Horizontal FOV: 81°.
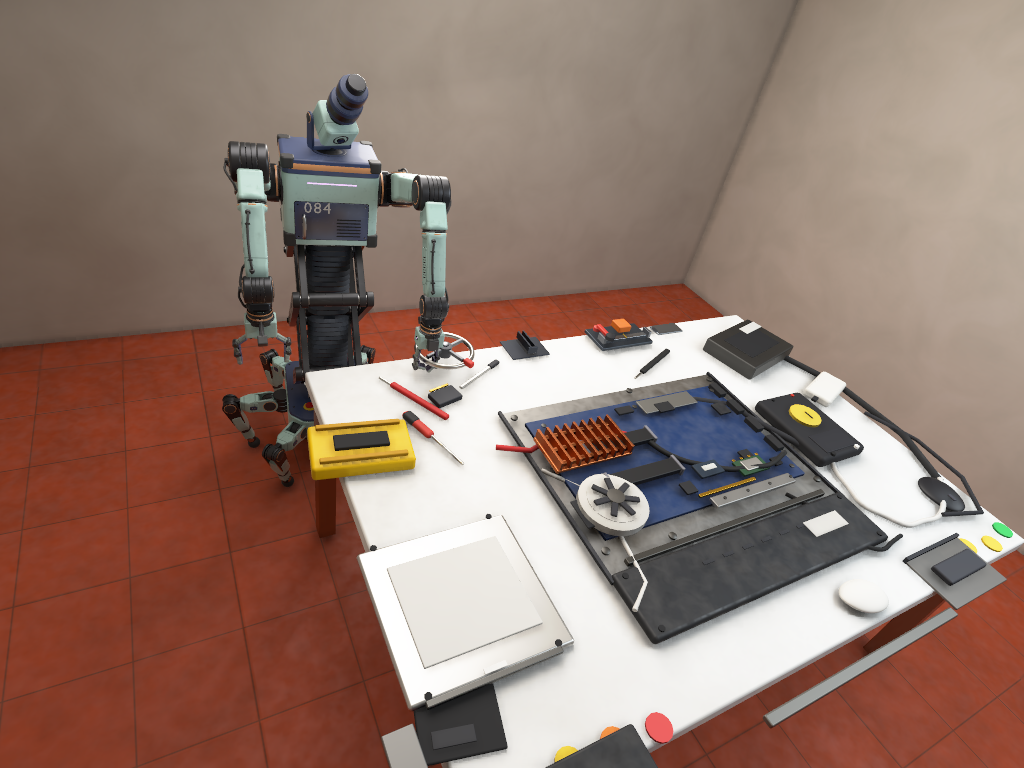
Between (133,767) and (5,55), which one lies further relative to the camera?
(5,55)

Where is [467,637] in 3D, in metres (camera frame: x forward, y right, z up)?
(1.226, -0.091, -0.517)

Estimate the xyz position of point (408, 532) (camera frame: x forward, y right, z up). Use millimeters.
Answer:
(1429, -246, -353)

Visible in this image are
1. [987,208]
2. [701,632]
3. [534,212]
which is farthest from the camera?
[534,212]

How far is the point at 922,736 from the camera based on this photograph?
2.041 m

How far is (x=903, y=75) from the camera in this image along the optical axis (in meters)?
3.000

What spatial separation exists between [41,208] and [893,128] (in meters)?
3.943

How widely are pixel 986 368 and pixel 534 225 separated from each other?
240.4cm

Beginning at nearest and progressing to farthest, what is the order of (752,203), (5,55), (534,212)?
(5,55) < (534,212) < (752,203)

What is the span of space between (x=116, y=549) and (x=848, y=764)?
98.32 inches

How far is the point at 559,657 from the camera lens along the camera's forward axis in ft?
4.116

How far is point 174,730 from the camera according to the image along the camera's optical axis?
5.405 feet

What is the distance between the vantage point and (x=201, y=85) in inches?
94.40

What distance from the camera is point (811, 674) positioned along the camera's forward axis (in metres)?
2.146

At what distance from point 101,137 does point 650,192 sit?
2.894 m

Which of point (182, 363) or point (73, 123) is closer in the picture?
point (73, 123)

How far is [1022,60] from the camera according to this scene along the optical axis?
2585mm

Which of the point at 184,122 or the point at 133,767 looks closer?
the point at 133,767

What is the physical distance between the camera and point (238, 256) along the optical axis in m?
2.889

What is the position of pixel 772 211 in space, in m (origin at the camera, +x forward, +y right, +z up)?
(3.764, 1.631, 1.080)

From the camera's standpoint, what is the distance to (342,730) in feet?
5.658

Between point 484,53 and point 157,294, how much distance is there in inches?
75.09

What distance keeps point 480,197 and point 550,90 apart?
643 millimetres
